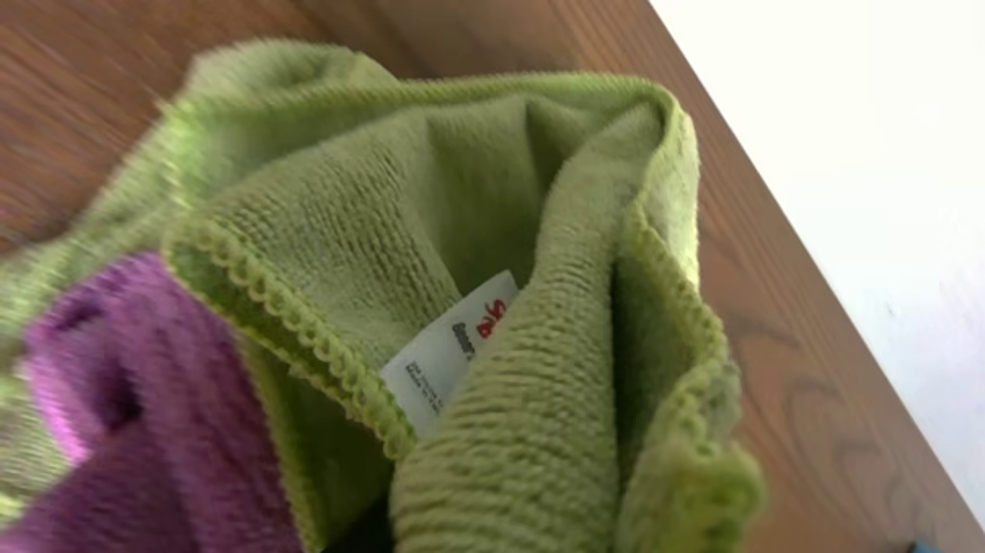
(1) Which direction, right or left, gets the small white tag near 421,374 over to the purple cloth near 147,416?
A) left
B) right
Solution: A)
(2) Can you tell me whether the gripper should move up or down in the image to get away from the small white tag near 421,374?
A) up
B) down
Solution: B)
